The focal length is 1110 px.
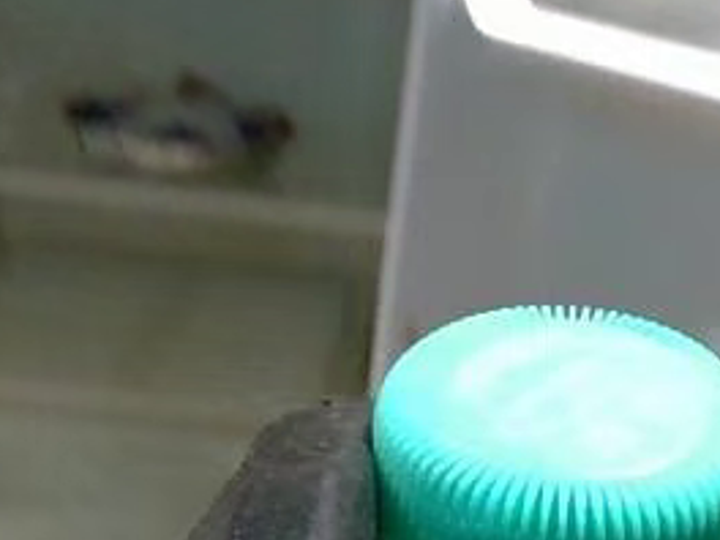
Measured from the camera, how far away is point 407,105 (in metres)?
0.468

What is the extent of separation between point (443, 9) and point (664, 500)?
0.391 meters

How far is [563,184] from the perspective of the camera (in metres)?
0.501

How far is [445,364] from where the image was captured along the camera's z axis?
0.090 m

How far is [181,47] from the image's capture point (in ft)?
3.087

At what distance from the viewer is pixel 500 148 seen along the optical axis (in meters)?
0.485

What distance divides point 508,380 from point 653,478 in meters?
0.016

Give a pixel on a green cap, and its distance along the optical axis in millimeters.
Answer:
(568, 456), 77 millimeters

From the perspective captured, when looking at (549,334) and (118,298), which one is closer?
(549,334)

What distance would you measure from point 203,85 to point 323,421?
811mm

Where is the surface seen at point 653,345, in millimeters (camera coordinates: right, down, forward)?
(25, 6, 90)

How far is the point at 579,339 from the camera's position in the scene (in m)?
0.091

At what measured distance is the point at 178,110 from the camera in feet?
2.694

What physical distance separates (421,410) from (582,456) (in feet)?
0.045

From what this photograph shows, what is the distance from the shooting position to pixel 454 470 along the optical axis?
3.07 inches

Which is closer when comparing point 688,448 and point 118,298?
point 688,448

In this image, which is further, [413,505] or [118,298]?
[118,298]

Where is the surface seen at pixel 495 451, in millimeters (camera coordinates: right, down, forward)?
(10, 13, 78)
